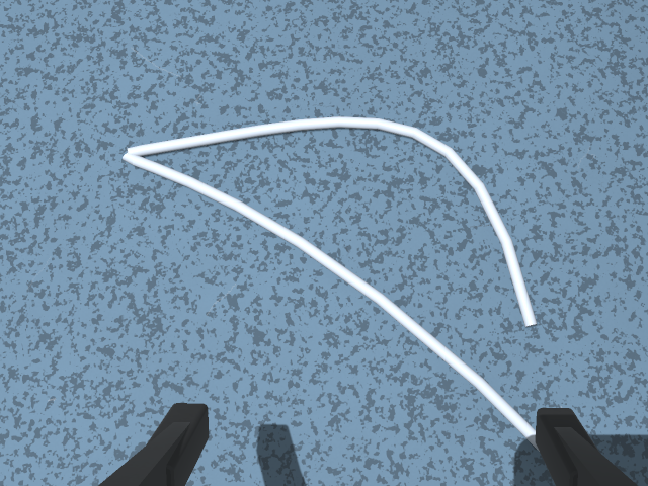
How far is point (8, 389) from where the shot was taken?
246 mm

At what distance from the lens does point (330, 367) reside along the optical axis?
24.1 cm

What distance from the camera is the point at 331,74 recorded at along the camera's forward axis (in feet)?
0.879

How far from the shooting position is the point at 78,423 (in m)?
0.241

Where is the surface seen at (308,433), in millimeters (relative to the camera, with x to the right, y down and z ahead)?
(-5, 61, 236)

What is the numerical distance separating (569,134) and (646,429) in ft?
0.340

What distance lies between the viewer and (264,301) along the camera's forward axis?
0.248m

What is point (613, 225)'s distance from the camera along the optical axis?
0.247 m

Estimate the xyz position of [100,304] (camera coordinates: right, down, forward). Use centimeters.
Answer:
(-7.5, 2.1, 25.1)

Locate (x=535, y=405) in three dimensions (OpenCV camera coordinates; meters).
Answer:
(0.068, 0.053, 0.234)

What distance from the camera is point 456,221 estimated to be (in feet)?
0.824

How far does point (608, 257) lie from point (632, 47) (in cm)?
8.1

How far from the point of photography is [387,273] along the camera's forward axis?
248mm

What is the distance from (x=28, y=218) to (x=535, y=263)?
176 mm

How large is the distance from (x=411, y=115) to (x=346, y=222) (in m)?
0.046

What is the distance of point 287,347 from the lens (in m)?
0.244
